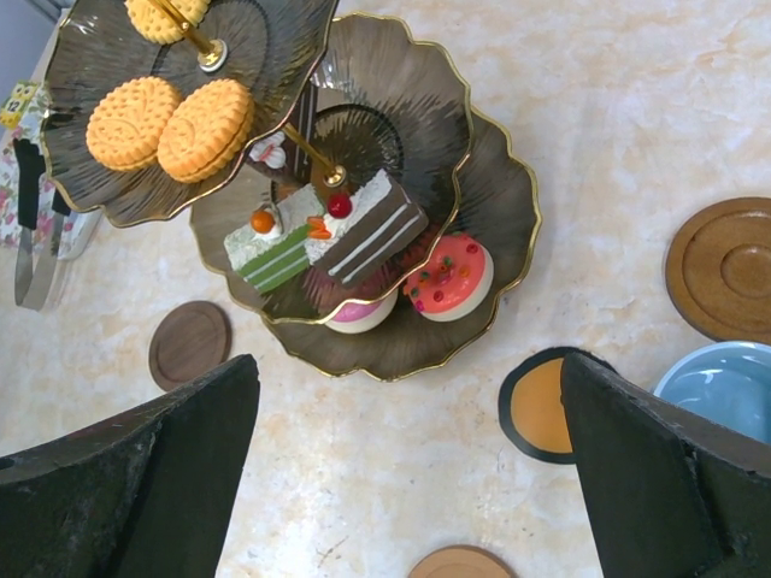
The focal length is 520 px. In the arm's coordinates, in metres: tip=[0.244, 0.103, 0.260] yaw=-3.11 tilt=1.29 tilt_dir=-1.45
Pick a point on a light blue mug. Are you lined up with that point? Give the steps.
Light blue mug: at (743, 384)
Spot straight below the gripper: (525, 454)
Error right in the image ≈ 0.142 m
Error up in the image ≈ 0.035 m
Image right, in the arm's axes = (cos(yaw), sin(yaw)) = (cos(-3.11), sin(-3.11)) = (-1.000, -0.032)
Image up, in the arm's axes = (-sin(yaw), cos(yaw)) = (0.032, -1.000)
Move = error right · image right + error up · image up = 0.142 · (-1.000, -0.032) + 0.035 · (0.032, -1.000) = (-0.141, -0.040) m
Goal = tip + move = (0.244, 0.103) + (-0.141, -0.040) = (0.103, 0.063) m
Distance to move = √((-0.141)² + (-0.040)²) = 0.147 m
Lined up (within 0.02 m)? 0.147 ≥ 0.02, so no
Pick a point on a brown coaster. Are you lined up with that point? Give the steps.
Brown coaster: at (758, 270)
Spot straight below the gripper: (525, 454)
Error right in the image ≈ 0.170 m
Error up in the image ≈ 0.113 m
Image right, in the arm's axes = (cos(yaw), sin(yaw)) = (cos(-3.11), sin(-3.11)) = (-1.000, -0.032)
Image up, in the arm's axes = (-sin(yaw), cos(yaw)) = (0.032, -1.000)
Move = error right · image right + error up · image up = 0.170 · (-1.000, -0.032) + 0.113 · (0.032, -1.000) = (-0.166, -0.118) m
Goal = tip + move = (0.244, 0.103) + (-0.166, -0.118) = (0.078, -0.015) m
Distance to move = √((-0.166)² + (-0.118)²) = 0.204 m
Lined up (within 0.02 m)? 0.204 ≥ 0.02, so no
